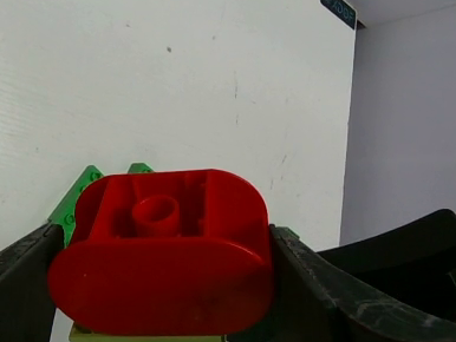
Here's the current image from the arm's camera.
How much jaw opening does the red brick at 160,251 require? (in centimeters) 5.5 centimeters.
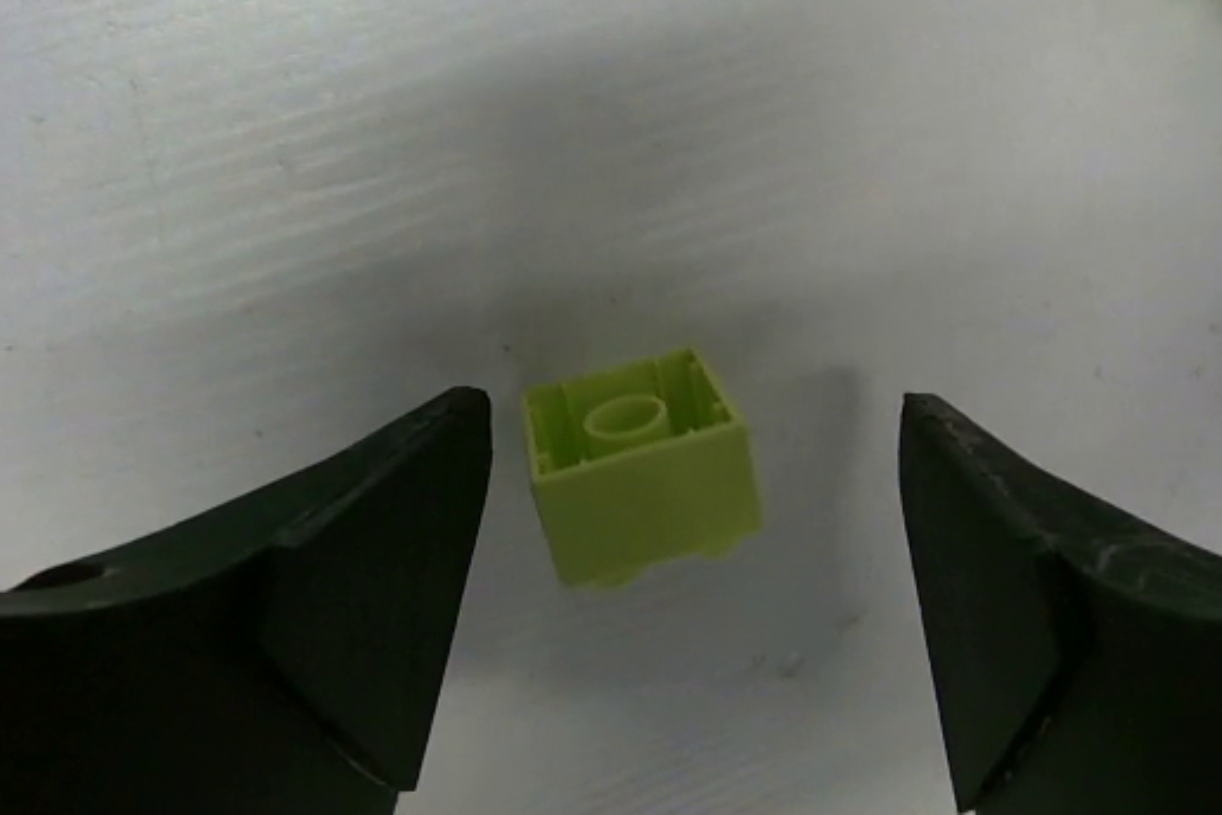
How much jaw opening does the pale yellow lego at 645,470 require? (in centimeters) 3.2 centimeters.
